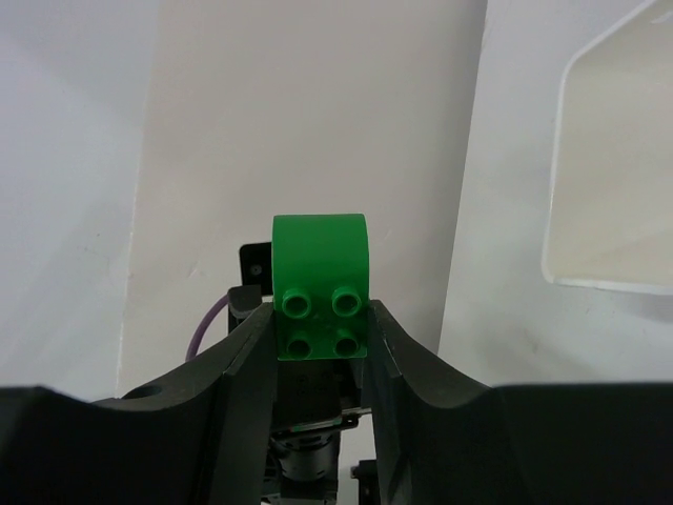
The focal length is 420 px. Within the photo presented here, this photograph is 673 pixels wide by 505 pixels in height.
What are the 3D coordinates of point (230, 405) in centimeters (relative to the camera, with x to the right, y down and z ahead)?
(-2.1, 2.9, 8.0)

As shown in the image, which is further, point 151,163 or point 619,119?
point 151,163

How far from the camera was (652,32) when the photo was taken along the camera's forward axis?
0.708 ft

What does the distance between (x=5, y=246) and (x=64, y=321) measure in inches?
6.37

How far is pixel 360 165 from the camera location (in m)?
0.74

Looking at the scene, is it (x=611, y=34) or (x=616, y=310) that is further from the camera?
(x=616, y=310)

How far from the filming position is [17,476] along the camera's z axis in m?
0.03

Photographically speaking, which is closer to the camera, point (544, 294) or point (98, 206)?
point (544, 294)

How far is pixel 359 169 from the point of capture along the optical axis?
0.74 metres

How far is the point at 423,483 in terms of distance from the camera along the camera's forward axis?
0.06 meters

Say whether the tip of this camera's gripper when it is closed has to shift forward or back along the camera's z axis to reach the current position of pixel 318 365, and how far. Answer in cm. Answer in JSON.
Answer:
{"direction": "forward", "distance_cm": 10.5}

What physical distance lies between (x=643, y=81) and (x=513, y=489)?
308 mm

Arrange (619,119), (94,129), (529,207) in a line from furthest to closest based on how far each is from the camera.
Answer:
(94,129) > (529,207) > (619,119)

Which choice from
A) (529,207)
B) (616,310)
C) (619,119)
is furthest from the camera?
(529,207)

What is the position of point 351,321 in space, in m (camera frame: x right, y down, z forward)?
(0.004, 0.021, 0.135)

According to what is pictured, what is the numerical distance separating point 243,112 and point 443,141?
359mm

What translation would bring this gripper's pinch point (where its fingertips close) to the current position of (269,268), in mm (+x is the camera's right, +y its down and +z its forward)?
(-49, -9, 178)

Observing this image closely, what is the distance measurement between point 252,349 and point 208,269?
674mm

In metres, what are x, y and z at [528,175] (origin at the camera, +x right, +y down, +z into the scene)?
(0.218, -0.092, 0.474)

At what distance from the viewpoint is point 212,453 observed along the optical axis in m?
0.07

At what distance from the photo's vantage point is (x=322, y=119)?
28.82 inches

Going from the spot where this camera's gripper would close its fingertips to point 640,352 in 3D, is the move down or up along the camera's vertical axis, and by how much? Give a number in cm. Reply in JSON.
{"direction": "down", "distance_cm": 4.9}

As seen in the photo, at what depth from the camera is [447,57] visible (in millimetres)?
739

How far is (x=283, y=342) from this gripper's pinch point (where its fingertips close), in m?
0.02

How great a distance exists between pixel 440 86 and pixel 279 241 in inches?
27.82

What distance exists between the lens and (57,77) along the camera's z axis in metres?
0.70

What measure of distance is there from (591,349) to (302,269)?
12.17 inches
